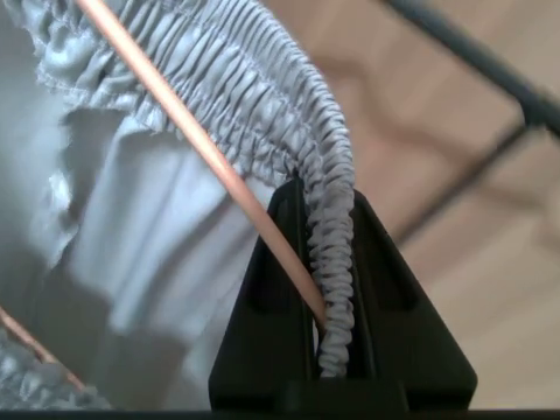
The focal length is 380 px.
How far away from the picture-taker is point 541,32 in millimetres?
530

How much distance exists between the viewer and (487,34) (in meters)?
0.54

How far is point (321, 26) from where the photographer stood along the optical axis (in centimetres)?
58.1

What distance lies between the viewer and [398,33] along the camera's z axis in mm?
569

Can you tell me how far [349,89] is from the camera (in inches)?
25.37

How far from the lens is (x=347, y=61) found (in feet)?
2.01
